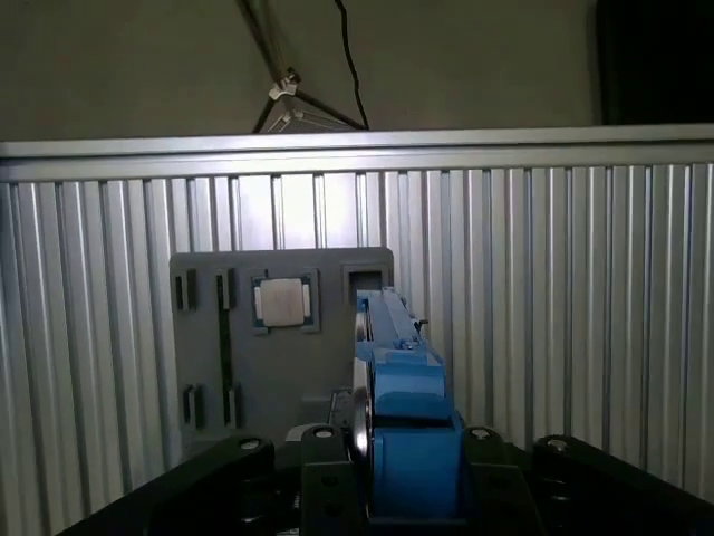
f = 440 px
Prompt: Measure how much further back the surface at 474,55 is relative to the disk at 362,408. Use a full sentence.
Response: The range offset of the surface at 474,55 beyond the disk at 362,408 is 104.8 cm.

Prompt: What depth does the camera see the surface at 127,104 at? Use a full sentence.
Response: In camera coordinates, the surface at 127,104 has a depth of 114.7 cm.

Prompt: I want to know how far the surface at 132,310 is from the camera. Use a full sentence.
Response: The distance from the camera to the surface at 132,310 is 41.0 cm.

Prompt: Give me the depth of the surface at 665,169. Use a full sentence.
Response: Along the camera's viewing axis, the surface at 665,169 is 42.6 cm out.

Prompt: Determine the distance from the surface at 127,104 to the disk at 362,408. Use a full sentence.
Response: The distance of the surface at 127,104 from the disk at 362,408 is about 128.2 cm.

